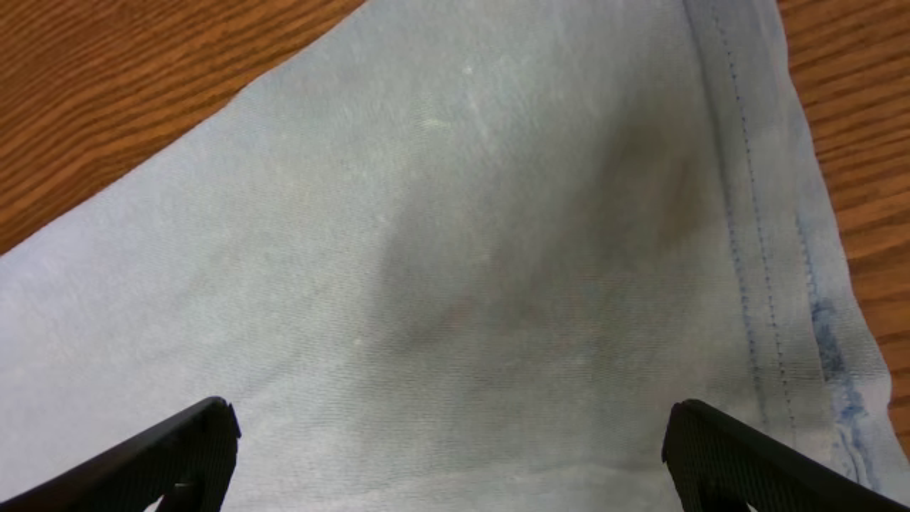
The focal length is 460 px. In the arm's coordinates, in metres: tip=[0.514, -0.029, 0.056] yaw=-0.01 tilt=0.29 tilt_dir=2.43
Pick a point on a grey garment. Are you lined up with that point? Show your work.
Grey garment: pixel (481, 243)
Spot straight below the gripper: (491, 319)
Error right in the picture ≈ -0.004 m
Error up in the picture ≈ 0.025 m
Picture right, in the arm's axes = (cos(yaw), sin(yaw)) = (cos(-0.01), sin(-0.01)) = (1.000, -0.010)
Picture up, in the arm's axes = (-sin(yaw), cos(yaw)) = (0.010, 1.000)
Move = error right · picture right + error up · picture up = -0.004 · (1.000, -0.010) + 0.025 · (0.010, 1.000) = (-0.004, 0.025) m
New position = tip + move = (0.514, -0.029) + (-0.004, 0.025) = (0.510, -0.004) m
Length of the move = √((-0.004)² + 0.025²) = 0.025 m
Lined up (within 0.02 m)? 0.025 ≥ 0.02, so no
